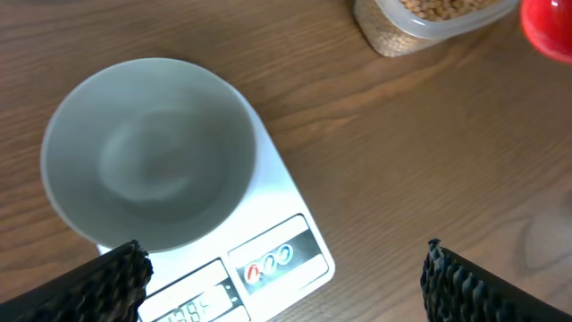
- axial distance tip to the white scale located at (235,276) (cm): 9.0
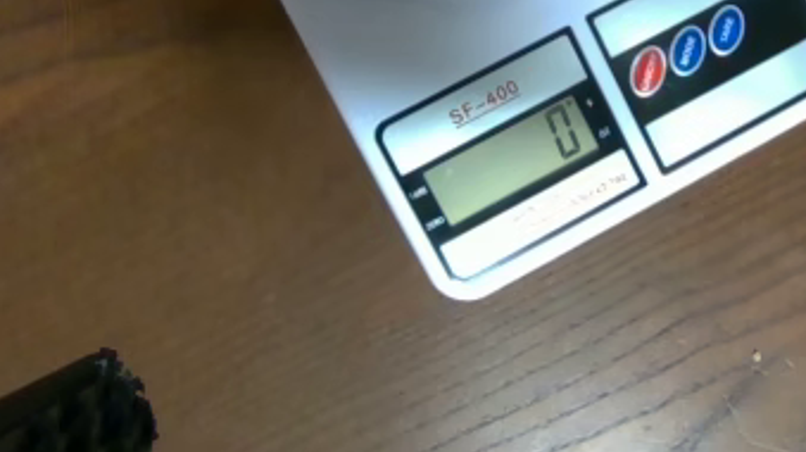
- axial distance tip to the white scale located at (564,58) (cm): 15.3
